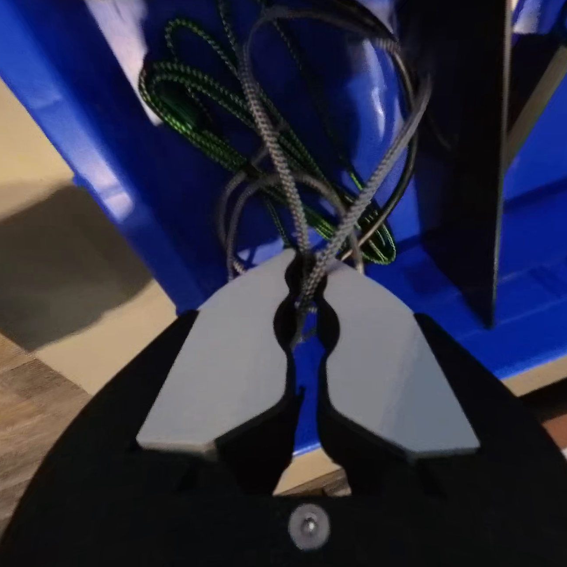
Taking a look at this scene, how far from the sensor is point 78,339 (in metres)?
0.24

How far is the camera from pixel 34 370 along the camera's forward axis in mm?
1197

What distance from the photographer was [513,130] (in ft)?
0.55

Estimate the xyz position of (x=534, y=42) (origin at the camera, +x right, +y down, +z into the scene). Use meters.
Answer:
(0.120, -0.114, 0.159)

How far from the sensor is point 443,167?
168 millimetres

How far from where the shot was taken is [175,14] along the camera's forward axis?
0.15 metres

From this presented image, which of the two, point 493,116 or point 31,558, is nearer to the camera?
point 31,558

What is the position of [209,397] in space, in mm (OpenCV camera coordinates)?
(-14, 23, 74)

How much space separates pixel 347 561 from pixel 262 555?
1.1 centimetres

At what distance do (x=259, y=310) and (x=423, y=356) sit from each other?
0.04m

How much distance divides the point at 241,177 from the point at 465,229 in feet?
0.37

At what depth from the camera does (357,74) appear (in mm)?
170

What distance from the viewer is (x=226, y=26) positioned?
145mm

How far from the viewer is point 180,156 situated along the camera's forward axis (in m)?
0.18

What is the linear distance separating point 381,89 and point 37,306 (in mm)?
231

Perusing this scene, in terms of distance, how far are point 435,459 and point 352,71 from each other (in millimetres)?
172

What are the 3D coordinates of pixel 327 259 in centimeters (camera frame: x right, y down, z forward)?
(1.5, -0.8, 11.5)

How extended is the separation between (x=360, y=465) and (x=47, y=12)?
162 millimetres

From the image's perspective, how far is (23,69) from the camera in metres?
0.11
